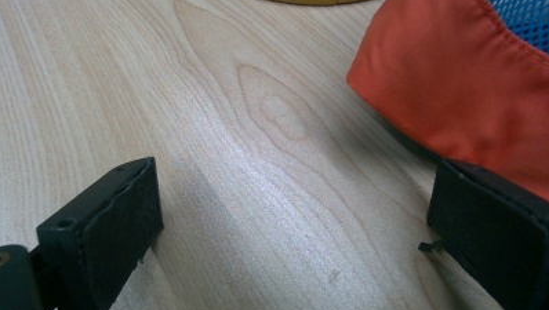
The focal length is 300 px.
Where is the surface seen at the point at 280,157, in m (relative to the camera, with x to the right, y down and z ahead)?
(0.002, 0.001, 0.110)

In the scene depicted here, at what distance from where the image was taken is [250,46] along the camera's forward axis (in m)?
0.135

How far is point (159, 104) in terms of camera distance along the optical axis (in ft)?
0.394

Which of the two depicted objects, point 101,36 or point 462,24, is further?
point 101,36

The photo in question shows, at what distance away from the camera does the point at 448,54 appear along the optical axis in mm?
81

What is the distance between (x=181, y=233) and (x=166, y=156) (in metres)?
0.030

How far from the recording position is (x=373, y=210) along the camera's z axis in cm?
10.1

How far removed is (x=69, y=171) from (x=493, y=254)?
0.129 meters

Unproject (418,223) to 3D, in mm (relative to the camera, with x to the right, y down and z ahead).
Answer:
(47, 23, 100)

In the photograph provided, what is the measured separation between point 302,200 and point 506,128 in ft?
0.212

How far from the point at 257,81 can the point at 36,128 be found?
88 mm

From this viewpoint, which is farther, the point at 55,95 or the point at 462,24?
the point at 55,95

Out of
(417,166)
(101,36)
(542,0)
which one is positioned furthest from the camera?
(101,36)

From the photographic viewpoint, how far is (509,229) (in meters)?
0.062

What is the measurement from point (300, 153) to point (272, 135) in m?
0.013

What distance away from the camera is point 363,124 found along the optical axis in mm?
117

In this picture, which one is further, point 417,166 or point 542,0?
point 417,166

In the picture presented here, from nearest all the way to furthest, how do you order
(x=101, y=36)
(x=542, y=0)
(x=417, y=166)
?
(x=542, y=0)
(x=417, y=166)
(x=101, y=36)

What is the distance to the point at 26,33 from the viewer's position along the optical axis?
137 millimetres

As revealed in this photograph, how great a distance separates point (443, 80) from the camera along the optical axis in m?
0.085

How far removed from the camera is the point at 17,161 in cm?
10.7

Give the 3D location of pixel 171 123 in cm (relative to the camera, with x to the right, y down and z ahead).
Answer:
(-4.0, -1.2, 11.6)

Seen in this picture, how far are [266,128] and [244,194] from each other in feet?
0.091
